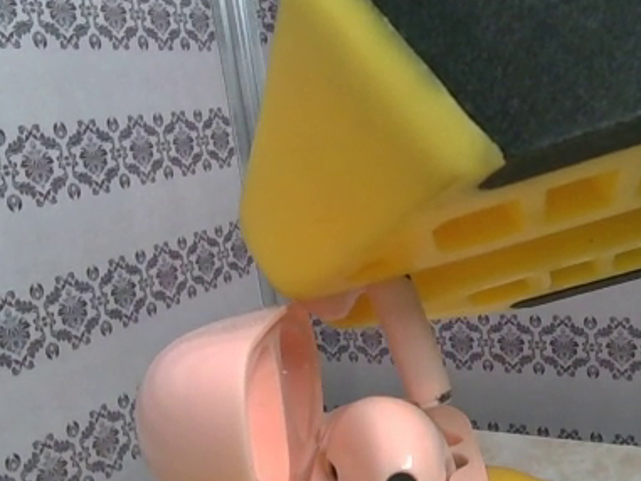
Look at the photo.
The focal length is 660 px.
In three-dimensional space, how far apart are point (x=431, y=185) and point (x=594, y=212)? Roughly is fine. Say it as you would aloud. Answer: two centimetres
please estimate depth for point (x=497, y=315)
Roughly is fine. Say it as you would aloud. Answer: seventy-two centimetres
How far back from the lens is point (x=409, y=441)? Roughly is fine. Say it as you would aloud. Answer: six centimetres
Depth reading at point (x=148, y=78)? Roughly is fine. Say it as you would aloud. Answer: seventy-two centimetres
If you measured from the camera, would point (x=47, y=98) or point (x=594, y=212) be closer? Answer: point (x=594, y=212)
